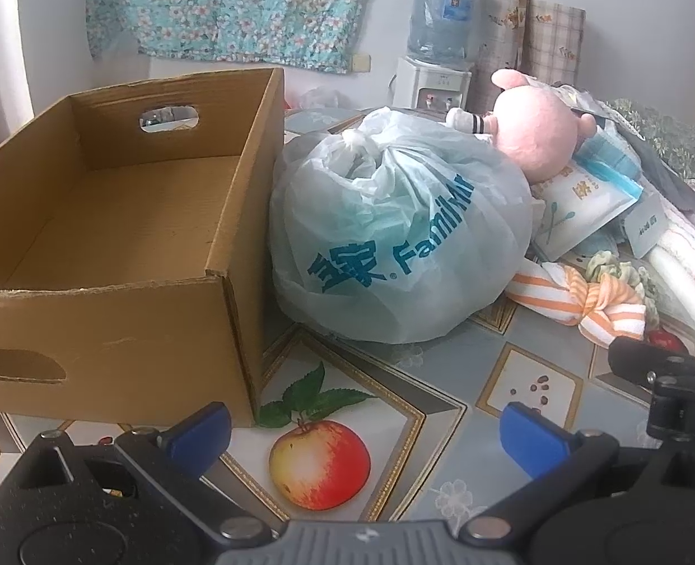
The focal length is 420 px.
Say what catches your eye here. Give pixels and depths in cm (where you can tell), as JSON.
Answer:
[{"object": "open cardboard box", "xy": [99, 285]}, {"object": "tied pale plastic bag", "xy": [396, 235], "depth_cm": 25.3}, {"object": "orange-striped knotted towel", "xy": [581, 299], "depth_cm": 27.9}, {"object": "pink plush toy", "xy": [536, 134], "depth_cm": 34.2}, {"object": "water dispenser", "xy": [438, 38]}]

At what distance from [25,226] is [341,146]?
0.358 m

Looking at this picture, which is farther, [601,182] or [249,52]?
[249,52]

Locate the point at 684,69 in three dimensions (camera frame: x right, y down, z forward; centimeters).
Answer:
(203.7, -136.8, 170.6)

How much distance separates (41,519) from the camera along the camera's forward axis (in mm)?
50

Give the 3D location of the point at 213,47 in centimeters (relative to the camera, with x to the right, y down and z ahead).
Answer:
(-63.5, -110.7, 169.0)

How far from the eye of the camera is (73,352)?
18.3 centimetres

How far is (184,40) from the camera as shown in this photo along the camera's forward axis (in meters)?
1.640

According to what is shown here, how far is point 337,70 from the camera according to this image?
1.802 m

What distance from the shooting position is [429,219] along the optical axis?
0.845 ft

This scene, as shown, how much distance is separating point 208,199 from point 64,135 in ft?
0.804

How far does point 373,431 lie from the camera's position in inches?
9.28

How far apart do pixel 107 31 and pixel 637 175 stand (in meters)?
2.171

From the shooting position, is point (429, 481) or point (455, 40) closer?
point (429, 481)

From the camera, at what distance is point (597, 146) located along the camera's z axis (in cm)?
38.7

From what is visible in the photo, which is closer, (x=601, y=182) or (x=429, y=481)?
(x=429, y=481)

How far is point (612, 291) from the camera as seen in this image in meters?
0.270

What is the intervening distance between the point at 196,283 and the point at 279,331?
0.132 m
